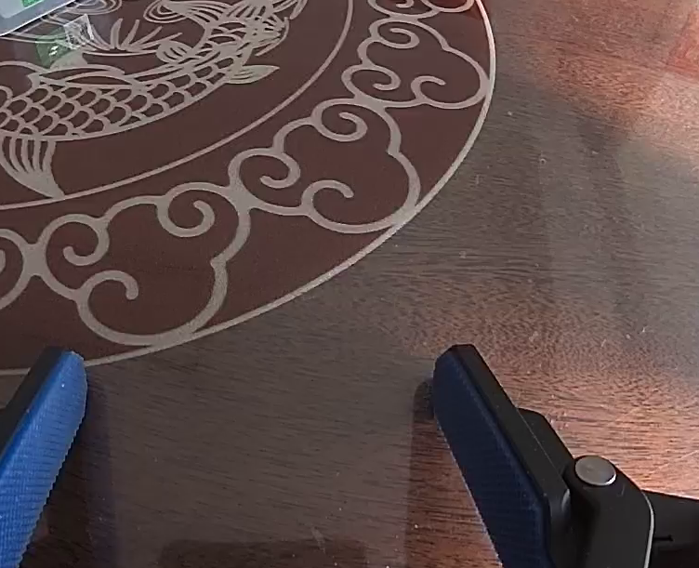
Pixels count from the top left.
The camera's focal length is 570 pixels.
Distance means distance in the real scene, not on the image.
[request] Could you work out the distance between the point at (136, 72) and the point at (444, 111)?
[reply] Around 104 millimetres.
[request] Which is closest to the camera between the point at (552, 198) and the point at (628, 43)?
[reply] The point at (552, 198), it seems.
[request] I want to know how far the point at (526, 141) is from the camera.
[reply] It's 176 millimetres away.
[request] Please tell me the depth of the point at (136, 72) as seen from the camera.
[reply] The camera is 172 millimetres from the point at (136, 72).
